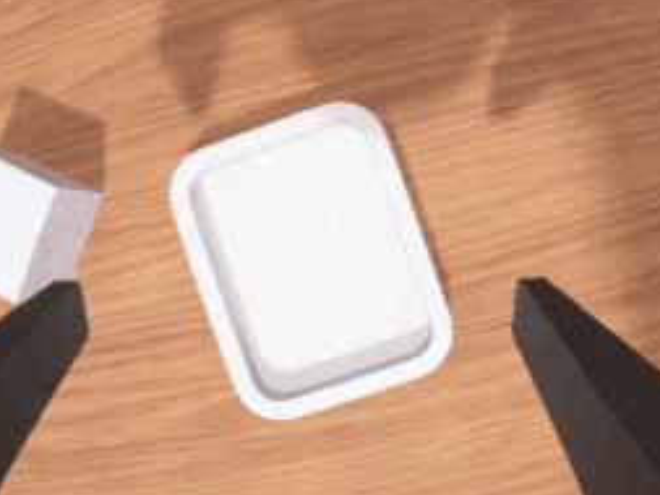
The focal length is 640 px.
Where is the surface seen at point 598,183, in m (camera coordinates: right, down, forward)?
(0.108, -0.025, 0.240)

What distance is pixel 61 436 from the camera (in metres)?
0.255

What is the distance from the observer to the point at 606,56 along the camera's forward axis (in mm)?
238

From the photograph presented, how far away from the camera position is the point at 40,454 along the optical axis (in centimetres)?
25.6

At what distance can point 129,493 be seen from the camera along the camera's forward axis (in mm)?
254

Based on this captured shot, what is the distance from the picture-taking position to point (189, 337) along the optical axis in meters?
0.250

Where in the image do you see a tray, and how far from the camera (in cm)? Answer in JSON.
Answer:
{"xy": [311, 261], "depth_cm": 24.4}

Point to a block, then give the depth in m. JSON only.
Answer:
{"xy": [11, 222], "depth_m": 0.207}

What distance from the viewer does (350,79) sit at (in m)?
0.244

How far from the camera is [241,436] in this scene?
25.0cm

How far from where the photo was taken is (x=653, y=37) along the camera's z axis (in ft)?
0.775
